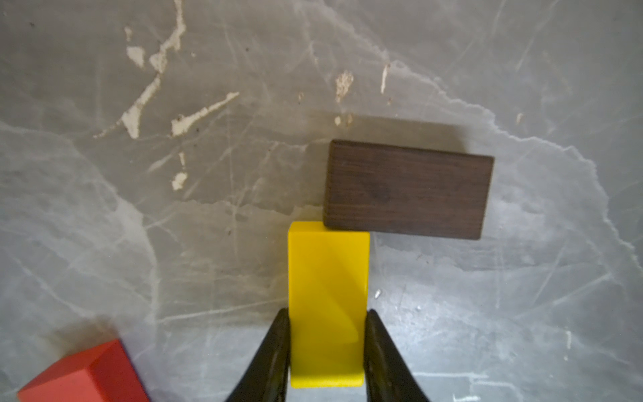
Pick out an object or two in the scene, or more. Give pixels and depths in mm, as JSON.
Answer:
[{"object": "yellow block", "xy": [327, 302], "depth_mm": 84}, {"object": "red block", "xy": [83, 376], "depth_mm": 86}, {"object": "dark brown block", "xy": [407, 189], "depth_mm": 81}]

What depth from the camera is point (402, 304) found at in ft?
0.334

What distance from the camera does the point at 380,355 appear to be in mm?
70

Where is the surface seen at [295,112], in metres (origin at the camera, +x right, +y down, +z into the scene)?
(-0.011, -0.030, 0.089)

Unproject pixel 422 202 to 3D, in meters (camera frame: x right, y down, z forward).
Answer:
(0.036, 0.003, 0.082)

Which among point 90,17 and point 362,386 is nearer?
point 90,17

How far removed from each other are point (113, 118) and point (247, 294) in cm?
8.4

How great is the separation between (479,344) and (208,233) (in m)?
0.133

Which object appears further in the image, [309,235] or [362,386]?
[362,386]

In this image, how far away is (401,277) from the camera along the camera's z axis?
0.328 ft

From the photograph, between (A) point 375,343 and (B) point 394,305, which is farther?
(B) point 394,305

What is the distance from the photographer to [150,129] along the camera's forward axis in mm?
87

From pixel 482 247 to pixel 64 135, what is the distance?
176mm

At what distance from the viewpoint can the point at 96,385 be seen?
0.285 feet

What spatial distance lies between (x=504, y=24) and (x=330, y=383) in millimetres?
148

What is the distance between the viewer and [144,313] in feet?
0.321

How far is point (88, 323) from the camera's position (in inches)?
3.84

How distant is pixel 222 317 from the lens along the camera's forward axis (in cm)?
9.9
